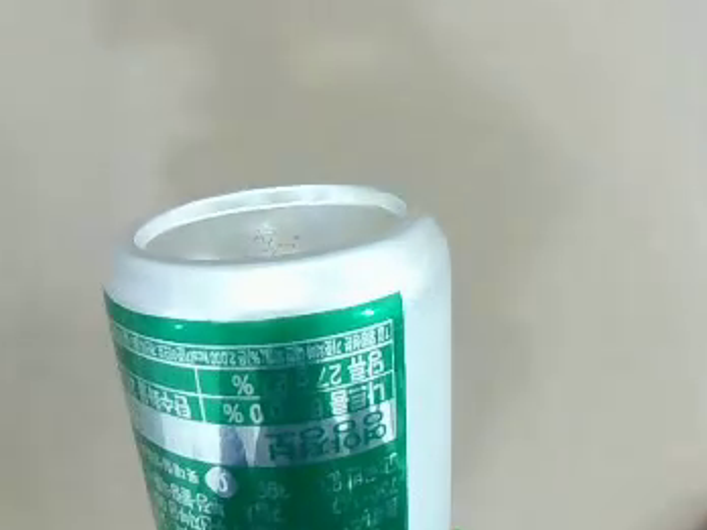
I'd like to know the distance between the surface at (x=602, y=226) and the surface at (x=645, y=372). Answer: 5.8 centimeters.
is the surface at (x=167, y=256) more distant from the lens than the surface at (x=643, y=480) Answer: No.
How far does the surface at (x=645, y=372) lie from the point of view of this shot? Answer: 24.0 centimeters.
